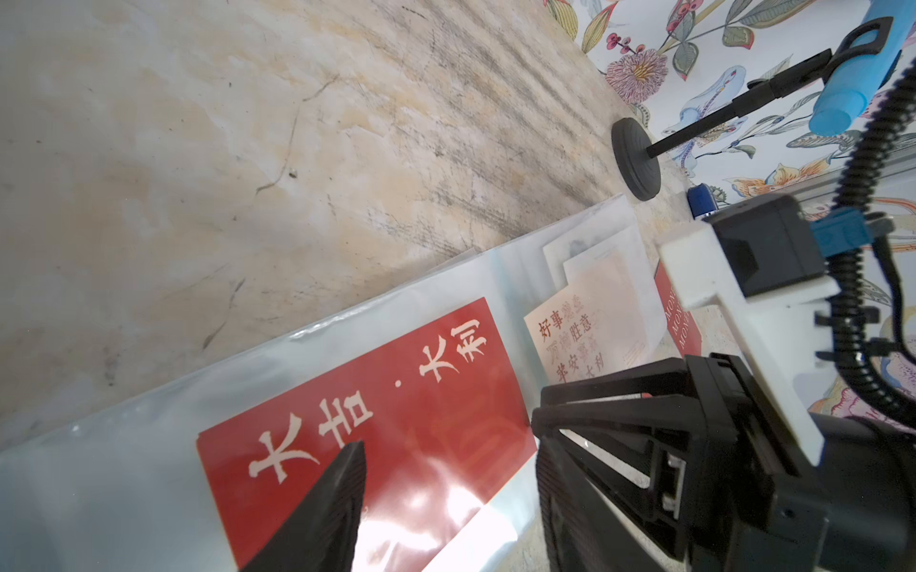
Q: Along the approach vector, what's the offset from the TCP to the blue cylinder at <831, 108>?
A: 9.1 in
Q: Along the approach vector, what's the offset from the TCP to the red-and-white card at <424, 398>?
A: 2.0 in
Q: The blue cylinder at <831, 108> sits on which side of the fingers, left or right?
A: right
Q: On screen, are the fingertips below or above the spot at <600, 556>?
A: above
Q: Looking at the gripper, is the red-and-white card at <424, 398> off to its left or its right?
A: left
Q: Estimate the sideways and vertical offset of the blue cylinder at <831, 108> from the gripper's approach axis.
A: right by 12.3 in; up by 3.4 in
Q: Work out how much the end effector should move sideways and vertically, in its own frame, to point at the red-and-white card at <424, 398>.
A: left by 0.6 in; down by 1.2 in
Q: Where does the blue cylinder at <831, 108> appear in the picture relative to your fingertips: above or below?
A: above
